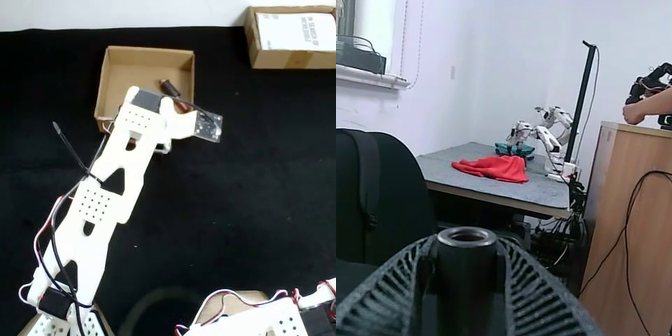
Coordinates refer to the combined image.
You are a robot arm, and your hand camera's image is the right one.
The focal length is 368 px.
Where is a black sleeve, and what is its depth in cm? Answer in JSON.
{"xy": [464, 278], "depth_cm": 12.1}
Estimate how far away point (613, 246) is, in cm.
103.2
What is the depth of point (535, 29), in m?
1.807
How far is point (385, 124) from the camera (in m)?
1.074
